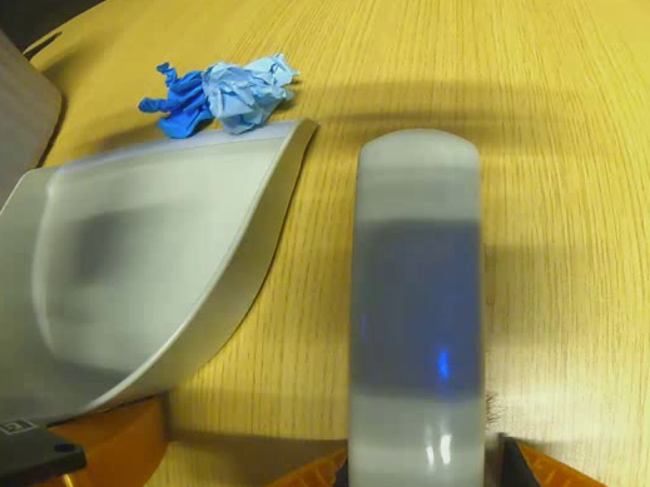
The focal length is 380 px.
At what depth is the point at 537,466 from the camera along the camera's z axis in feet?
0.303

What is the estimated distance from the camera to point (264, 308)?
0.579ft

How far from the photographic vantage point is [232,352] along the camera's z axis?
0.174 m

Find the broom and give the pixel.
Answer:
(416, 342)

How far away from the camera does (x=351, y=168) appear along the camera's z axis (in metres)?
0.192

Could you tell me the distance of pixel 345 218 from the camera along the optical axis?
0.181 metres

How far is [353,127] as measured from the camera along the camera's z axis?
204 millimetres

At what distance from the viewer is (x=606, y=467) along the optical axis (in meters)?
0.100
